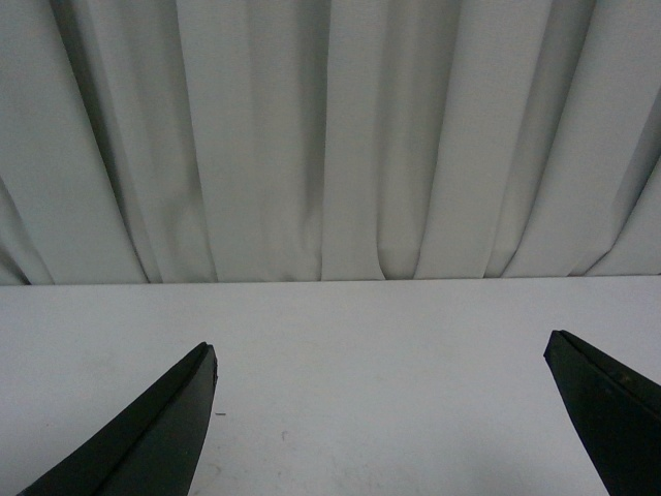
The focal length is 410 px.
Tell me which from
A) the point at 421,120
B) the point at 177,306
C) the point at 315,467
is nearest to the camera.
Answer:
the point at 315,467

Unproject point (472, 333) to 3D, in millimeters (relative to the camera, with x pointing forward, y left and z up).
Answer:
(487, -168, -95)

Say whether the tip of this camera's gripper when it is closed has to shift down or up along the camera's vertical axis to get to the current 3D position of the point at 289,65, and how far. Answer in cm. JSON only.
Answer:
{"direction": "up", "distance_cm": 20.7}

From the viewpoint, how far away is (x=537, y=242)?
531 millimetres

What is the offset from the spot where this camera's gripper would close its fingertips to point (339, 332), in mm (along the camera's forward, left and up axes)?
(389, -2, -72)

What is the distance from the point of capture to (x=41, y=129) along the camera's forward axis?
1.398ft

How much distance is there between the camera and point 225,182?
18.13 inches

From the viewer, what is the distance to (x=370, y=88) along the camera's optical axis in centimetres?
40.5

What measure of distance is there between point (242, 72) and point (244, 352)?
0.963ft

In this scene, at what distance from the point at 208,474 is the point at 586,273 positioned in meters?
0.549

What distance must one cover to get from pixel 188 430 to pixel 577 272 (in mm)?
624

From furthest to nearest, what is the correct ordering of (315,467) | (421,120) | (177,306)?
1. (177,306)
2. (421,120)
3. (315,467)

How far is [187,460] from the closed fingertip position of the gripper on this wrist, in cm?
4.6

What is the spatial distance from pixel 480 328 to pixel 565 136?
0.768 feet

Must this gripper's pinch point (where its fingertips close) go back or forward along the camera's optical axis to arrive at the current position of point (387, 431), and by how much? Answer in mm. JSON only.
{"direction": "forward", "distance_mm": 271}

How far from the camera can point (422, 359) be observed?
0.451m

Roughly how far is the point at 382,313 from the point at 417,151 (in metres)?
0.202

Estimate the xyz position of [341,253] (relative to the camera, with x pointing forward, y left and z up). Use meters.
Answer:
(0.534, -0.014, -0.001)

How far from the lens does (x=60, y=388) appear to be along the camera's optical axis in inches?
16.48

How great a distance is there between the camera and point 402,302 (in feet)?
1.761

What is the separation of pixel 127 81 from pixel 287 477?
0.399 m

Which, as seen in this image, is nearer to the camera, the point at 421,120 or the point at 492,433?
the point at 492,433

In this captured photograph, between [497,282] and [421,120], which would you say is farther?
[497,282]

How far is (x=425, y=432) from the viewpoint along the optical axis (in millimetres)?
371

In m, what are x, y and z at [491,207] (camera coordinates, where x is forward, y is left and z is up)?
(0.489, -0.191, 0.055)

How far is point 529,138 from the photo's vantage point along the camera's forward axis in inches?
18.16

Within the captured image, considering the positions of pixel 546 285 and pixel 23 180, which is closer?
pixel 23 180
